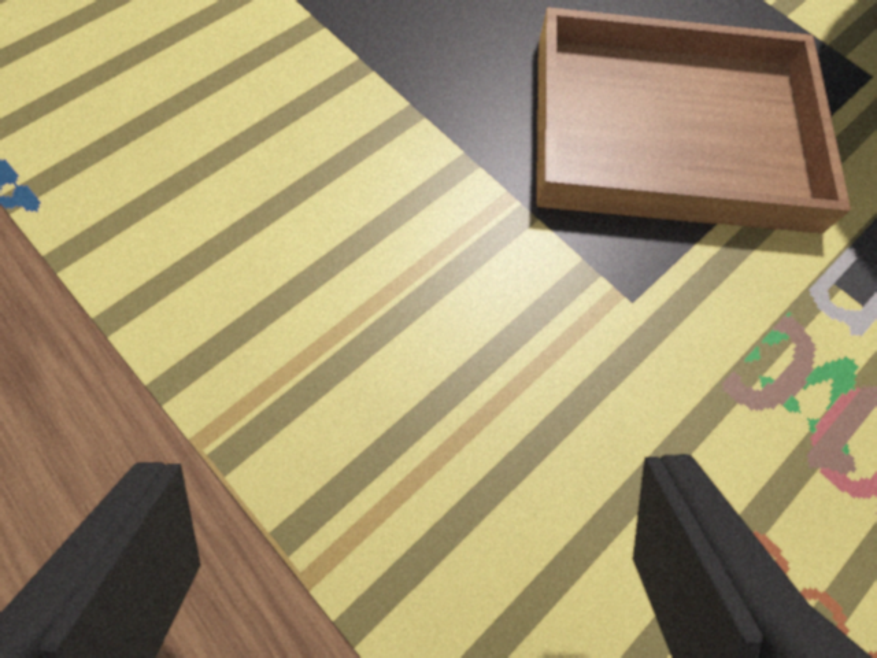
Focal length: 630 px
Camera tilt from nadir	23°
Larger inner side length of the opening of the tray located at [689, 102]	2.6 in
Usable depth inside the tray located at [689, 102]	0.3 in
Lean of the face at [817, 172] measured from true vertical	1°
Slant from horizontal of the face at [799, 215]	90°
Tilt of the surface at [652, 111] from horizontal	0°
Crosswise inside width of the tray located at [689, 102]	2.0 in
